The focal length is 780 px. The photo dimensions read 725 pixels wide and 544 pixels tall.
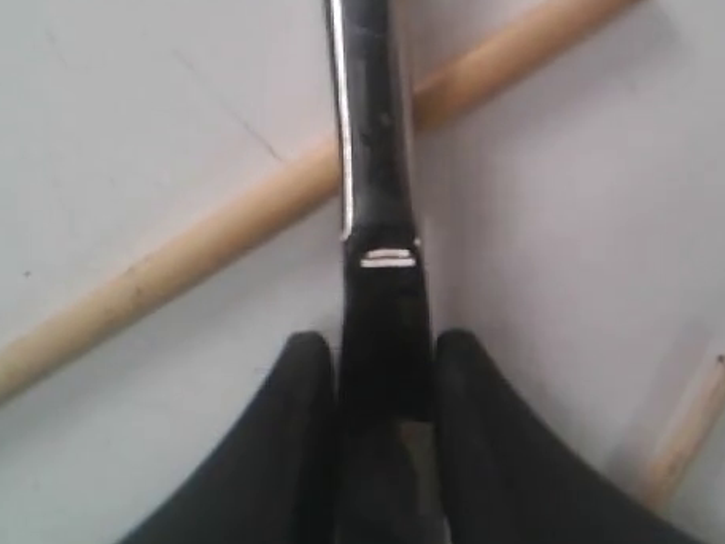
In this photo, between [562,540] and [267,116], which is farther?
[267,116]

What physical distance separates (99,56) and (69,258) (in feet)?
0.105

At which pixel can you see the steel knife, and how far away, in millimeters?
[371,86], 106 millimeters

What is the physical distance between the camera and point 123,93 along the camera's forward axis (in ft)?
0.374

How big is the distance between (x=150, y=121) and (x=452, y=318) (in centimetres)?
5.6

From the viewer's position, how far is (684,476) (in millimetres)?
139

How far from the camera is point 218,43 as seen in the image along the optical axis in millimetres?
111

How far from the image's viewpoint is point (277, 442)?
95 mm

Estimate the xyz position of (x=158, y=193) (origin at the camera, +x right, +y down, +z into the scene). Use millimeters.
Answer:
(-31, -12, 119)

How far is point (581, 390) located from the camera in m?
0.132

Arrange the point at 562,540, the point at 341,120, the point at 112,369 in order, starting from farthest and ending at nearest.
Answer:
the point at 112,369
the point at 341,120
the point at 562,540

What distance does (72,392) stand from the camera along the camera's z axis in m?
0.132

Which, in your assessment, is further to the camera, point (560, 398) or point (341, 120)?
point (560, 398)

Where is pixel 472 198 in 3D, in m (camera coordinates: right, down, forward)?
(0.017, -0.011, 0.119)

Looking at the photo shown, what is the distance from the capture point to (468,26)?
110 mm

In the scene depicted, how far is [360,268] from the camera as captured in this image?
110 mm

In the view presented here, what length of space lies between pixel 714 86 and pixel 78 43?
92 millimetres

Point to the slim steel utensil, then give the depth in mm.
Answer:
(371, 118), 107 mm

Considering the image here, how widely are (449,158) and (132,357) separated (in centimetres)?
6.1
